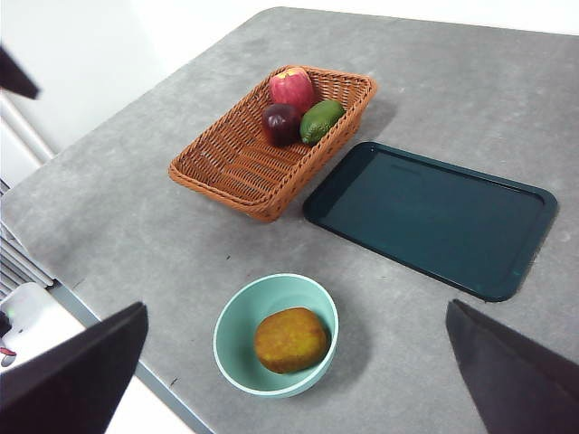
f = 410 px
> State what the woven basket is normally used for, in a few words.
Holding or carrying items
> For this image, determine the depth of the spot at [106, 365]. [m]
0.100 meters.
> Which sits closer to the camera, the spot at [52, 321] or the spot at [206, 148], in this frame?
The spot at [52, 321].
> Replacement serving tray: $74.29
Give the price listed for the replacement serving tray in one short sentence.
The replacement serving tray costs $74.29.
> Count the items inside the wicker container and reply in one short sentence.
There are three items inside the wicker container.
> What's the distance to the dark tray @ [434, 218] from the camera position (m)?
0.484 meters.
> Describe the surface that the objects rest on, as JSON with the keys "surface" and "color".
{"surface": "tabletop", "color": "grey"}
